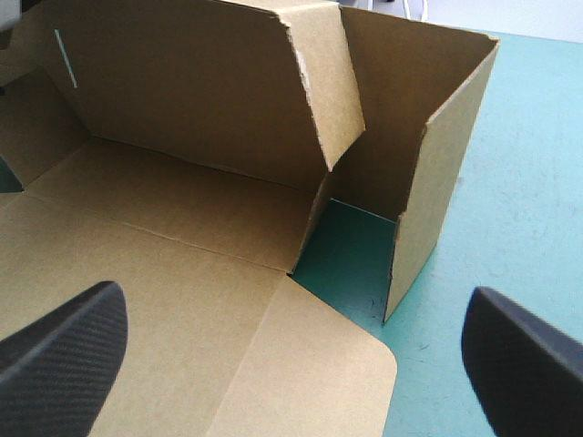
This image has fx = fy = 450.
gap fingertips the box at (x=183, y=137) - 335 mm
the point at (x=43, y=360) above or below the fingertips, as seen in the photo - below
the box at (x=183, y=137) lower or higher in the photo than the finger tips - higher
